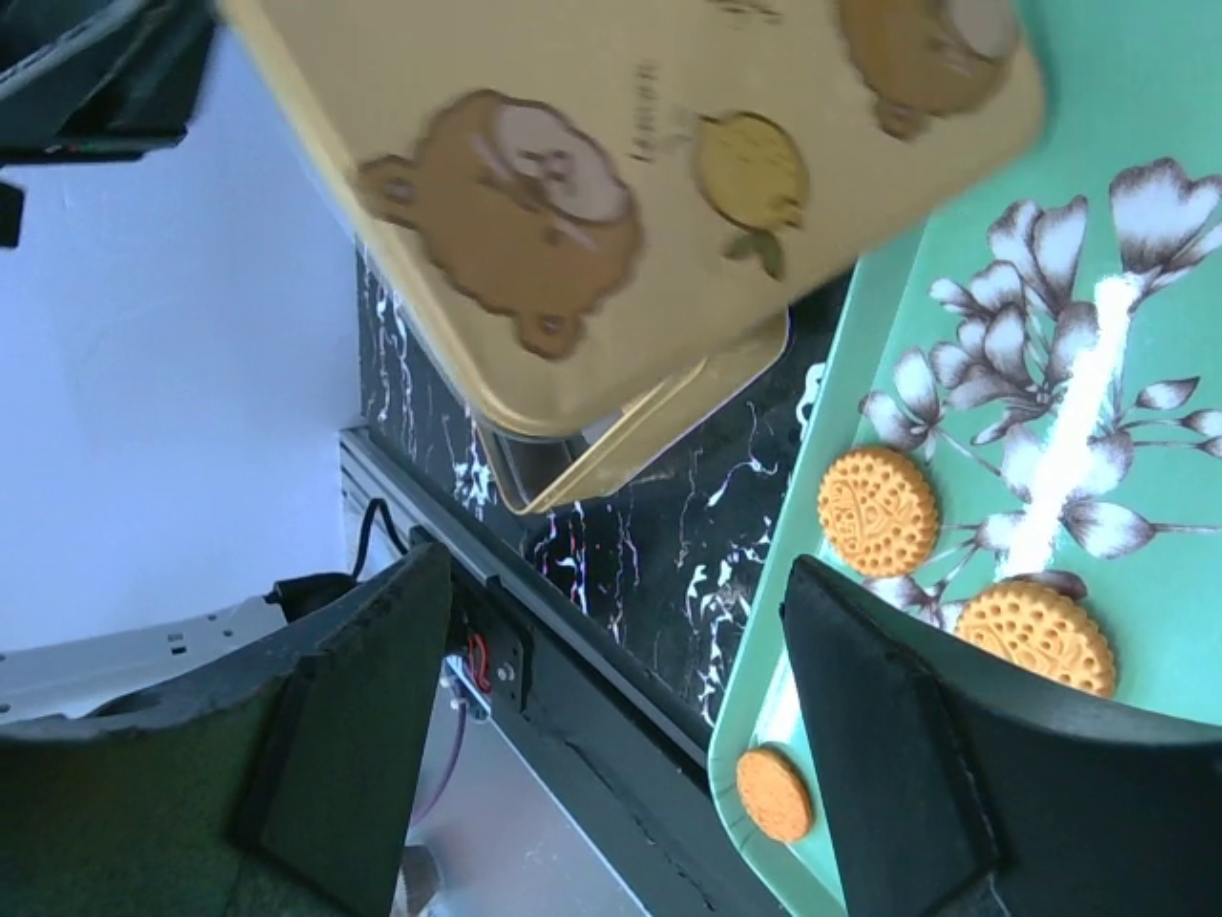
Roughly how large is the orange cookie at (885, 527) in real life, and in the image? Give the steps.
Actual span ≈ 4.7 cm
Edges: (849, 454), (908, 572)
Span in pixels = √((908 - 849)² + (572 - 454)²) = 132 px
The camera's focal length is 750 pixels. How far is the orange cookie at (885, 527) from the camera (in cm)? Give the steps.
Distance from the camera = focal length · actual span / span in pixels = 750 · 4.7 / 132 = 26.7 cm
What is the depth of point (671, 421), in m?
0.334
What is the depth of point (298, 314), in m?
0.743
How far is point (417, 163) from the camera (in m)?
0.162
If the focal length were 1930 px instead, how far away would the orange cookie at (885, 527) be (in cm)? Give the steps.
Distance from the camera = focal length · actual span / span in pixels = 1930 · 4.7 / 132 = 68.7 cm
